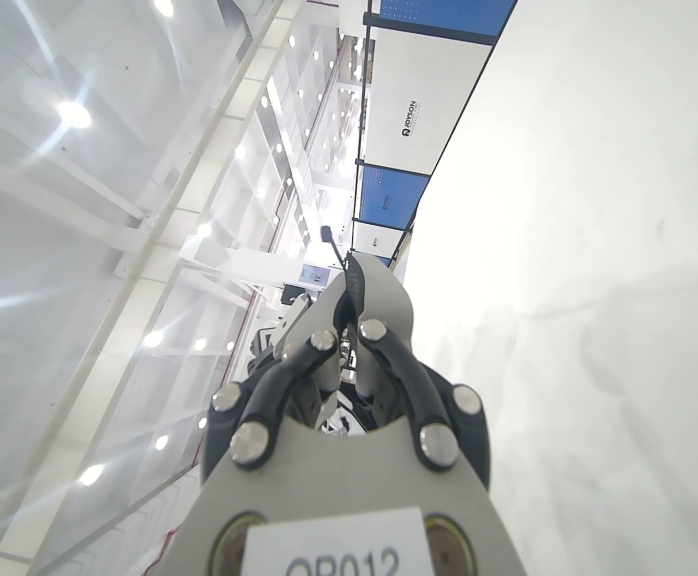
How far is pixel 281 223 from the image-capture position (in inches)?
206.61

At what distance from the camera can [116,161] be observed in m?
2.81

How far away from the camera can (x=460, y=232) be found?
33.9 centimetres

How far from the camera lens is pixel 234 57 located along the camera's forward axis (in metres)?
3.92

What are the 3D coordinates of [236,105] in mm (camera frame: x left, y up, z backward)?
(2011, 2514, -3717)

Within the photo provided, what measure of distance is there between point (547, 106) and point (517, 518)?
0.29 meters

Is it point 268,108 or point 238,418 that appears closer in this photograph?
point 238,418

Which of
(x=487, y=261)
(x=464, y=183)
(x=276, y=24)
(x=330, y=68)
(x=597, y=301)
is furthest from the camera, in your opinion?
(x=330, y=68)

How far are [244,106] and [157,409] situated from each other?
15.582 feet

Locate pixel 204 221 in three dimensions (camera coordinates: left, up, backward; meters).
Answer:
(2.348, 0.697, -3.477)

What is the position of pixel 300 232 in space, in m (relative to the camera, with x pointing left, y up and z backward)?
(1.574, 0.870, -5.707)

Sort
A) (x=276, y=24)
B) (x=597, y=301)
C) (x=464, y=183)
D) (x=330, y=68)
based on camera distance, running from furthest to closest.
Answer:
(x=330, y=68) > (x=276, y=24) > (x=464, y=183) > (x=597, y=301)

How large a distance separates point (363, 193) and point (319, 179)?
308.4 cm

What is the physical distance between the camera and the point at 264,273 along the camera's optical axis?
352.5 centimetres

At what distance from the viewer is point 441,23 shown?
144.1cm

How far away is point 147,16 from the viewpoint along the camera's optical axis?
2.77 metres

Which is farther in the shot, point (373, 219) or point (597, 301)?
point (373, 219)

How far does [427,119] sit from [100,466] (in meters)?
5.37

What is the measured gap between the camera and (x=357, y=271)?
4.55 inches

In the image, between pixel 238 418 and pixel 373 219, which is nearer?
pixel 238 418

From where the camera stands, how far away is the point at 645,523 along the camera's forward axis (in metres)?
0.08

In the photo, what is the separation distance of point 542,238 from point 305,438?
0.19m

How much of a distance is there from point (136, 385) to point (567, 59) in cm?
472.8
